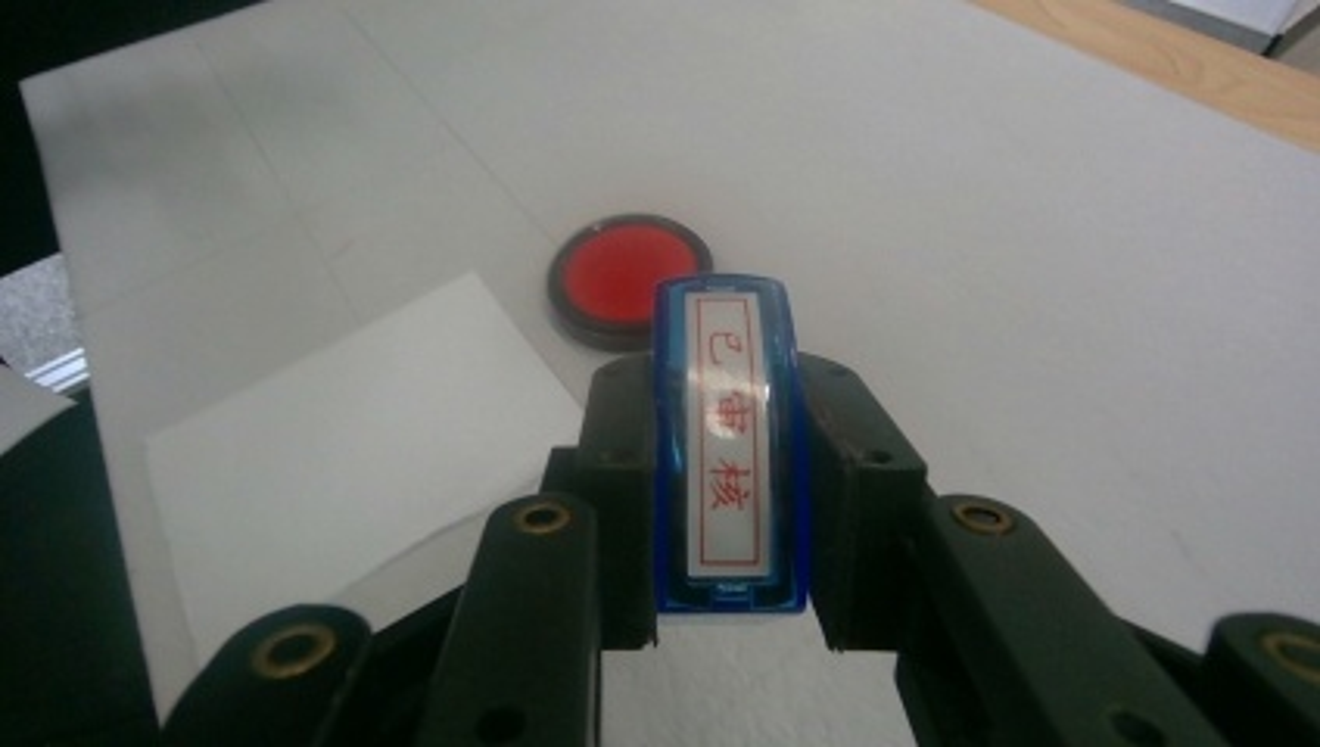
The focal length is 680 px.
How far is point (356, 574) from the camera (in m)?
0.23
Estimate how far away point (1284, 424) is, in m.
0.23
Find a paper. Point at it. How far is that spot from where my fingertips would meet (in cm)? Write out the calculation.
Where the fingertips would meet: pixel (712, 412), depth ~ 11.2 cm
Paper: pixel (396, 434), depth ~ 25.9 cm
Forward = object depth - fingertip depth = 25.9 - 11.2 = 14.7 cm
Right of the fingertips ~ -10.9 cm
Down from the fingertips ~ 1.7 cm
Straight-line distance = sqrt(forward**2 + right**2 + down**2) = sqrt(14.7**2 + (-10.9)**2 + 1.7**2) = 18.4 cm
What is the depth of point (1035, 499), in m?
0.22
